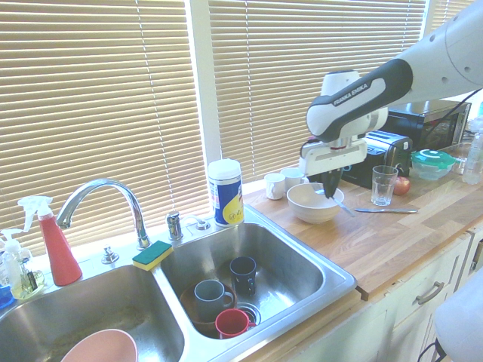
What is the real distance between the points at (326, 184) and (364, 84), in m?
0.389
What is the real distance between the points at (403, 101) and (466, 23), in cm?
12.6
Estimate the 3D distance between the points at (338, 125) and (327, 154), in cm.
20.5
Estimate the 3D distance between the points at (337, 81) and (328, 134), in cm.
15.4
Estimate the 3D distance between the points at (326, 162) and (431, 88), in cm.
36.3
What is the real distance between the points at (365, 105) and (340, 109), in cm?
5.8
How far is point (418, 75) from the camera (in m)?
0.447
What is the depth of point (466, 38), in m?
0.384
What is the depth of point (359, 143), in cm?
80.1
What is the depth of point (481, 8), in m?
0.371
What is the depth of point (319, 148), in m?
0.767
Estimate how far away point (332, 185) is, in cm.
84.9
